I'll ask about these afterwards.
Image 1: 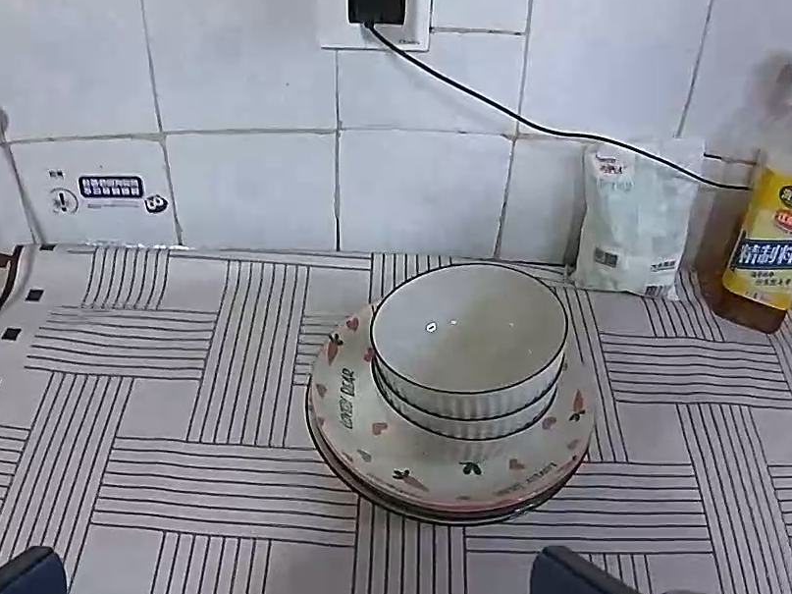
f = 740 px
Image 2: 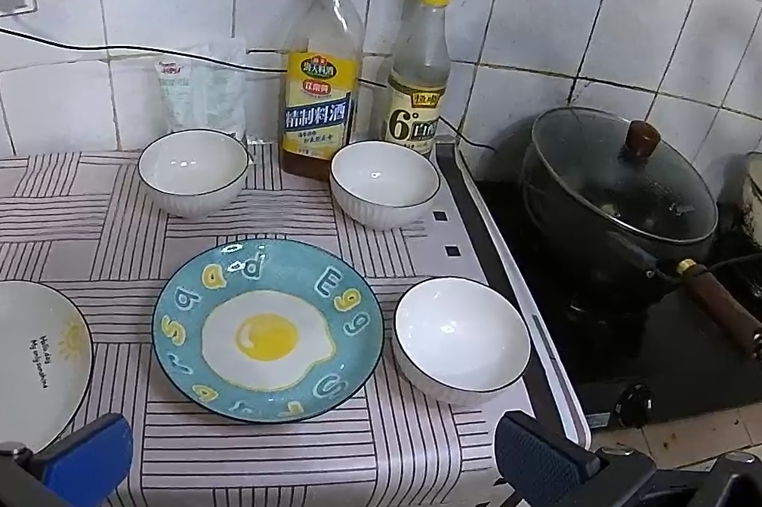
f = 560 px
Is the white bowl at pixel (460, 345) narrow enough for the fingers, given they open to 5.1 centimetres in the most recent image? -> No.
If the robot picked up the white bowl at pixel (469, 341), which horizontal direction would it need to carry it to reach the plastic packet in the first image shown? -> right
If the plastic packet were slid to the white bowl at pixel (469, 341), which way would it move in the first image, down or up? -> down
